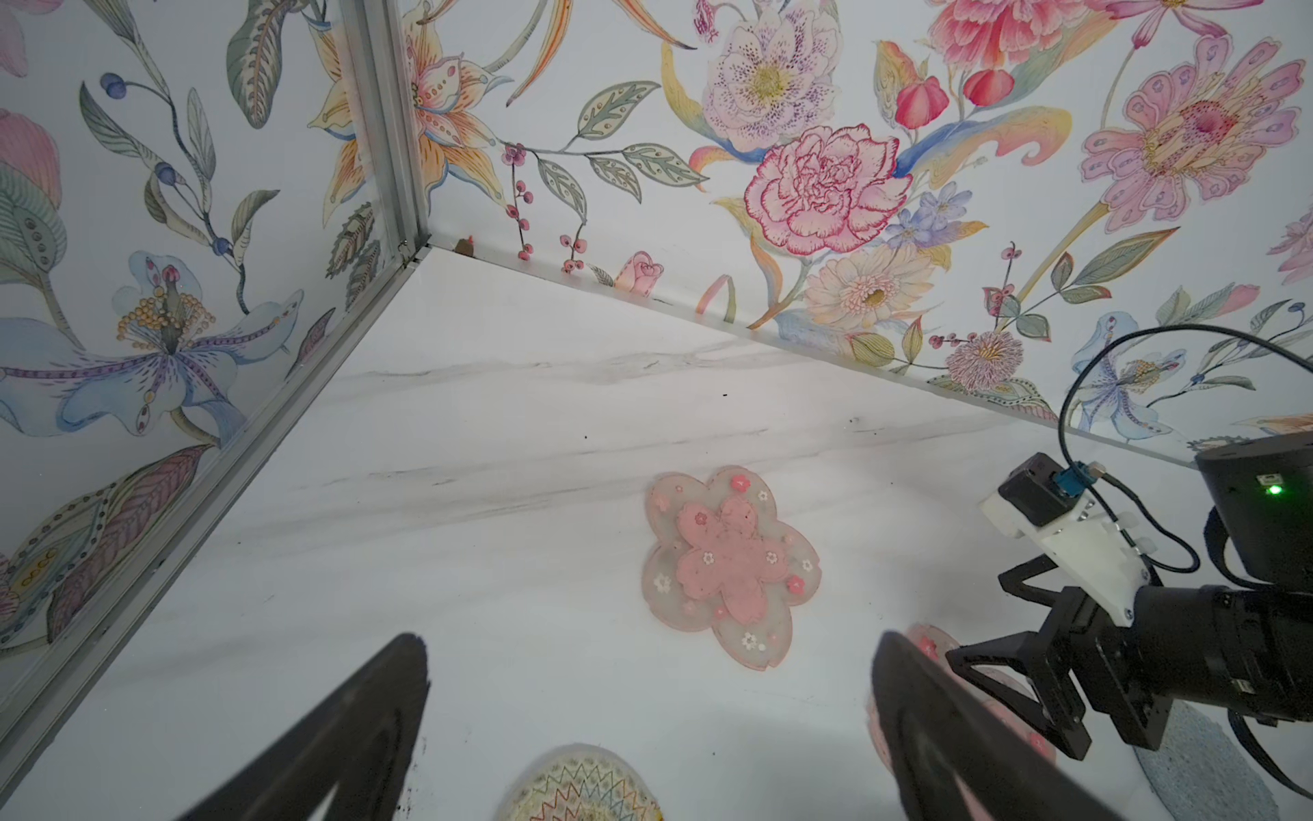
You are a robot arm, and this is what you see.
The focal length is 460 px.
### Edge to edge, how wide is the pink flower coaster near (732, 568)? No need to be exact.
around 142 millimeters

